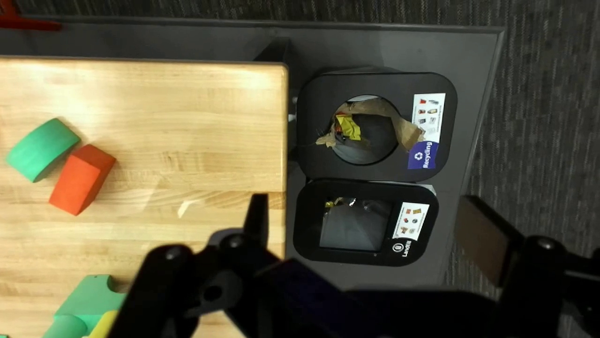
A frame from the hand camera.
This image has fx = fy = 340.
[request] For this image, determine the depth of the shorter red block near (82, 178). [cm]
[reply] Approx. 39.1 cm.
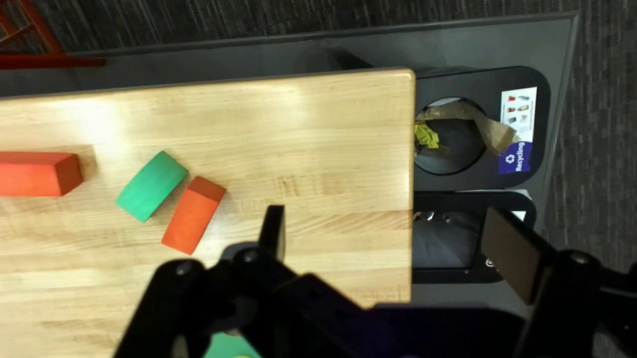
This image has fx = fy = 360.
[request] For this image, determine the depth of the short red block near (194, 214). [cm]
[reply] Approx. 37.8 cm.
